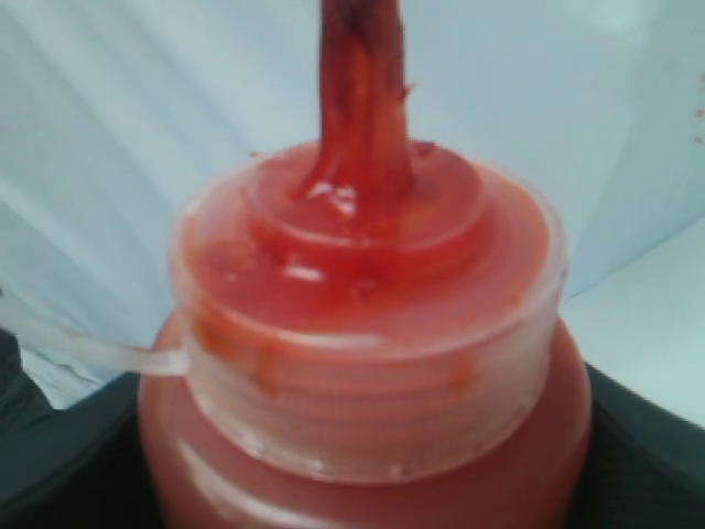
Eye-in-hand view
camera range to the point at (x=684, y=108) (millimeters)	416
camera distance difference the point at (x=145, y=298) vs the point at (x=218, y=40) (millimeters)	430
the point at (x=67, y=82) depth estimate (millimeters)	613
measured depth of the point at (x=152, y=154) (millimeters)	648
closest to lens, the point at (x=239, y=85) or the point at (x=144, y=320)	point at (x=239, y=85)
